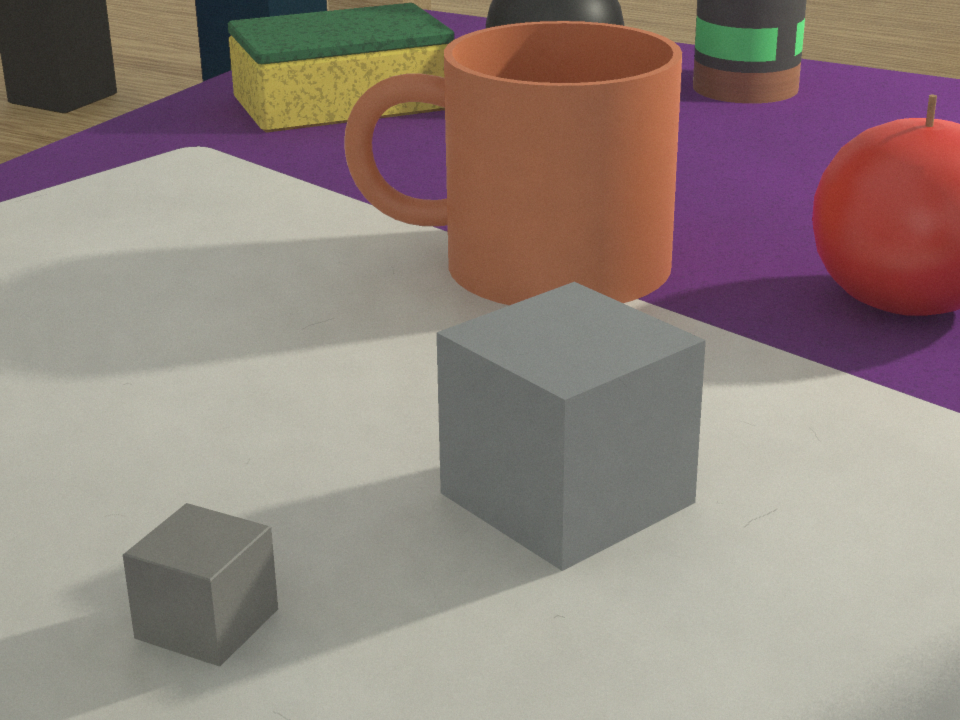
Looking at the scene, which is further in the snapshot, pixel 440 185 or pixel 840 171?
pixel 440 185

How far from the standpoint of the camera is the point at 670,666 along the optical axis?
1.148 ft

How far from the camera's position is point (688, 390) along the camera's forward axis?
393 mm

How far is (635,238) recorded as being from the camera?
519 mm

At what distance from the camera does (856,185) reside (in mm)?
491

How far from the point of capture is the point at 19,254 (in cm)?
57.3

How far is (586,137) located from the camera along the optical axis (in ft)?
1.626

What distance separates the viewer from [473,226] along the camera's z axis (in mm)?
525

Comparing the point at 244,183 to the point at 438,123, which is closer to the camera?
the point at 244,183

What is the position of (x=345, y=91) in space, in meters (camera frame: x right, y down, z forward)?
(-0.062, -0.125, 0.704)

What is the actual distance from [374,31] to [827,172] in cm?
27.7

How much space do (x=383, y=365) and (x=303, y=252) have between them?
0.101 meters

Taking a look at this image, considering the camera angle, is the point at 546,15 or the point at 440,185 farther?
the point at 546,15

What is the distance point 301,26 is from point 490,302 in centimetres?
25.2

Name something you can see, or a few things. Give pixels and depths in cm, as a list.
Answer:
- sponge (331,61): 69.5 cm
- mug (544,157): 49.9 cm

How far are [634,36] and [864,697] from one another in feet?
0.937

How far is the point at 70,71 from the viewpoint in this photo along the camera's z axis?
302.2 centimetres

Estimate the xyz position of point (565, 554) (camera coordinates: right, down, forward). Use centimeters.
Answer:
(2.2, 4.9, 38.3)
